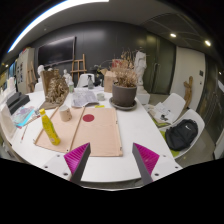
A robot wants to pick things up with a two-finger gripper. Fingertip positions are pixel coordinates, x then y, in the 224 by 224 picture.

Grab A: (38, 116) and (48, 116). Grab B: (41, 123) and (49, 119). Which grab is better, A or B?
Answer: A

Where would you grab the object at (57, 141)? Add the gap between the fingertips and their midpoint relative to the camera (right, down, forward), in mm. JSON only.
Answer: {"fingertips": [[39, 118], [48, 115]], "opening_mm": 53, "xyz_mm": [-325, 24, 318]}

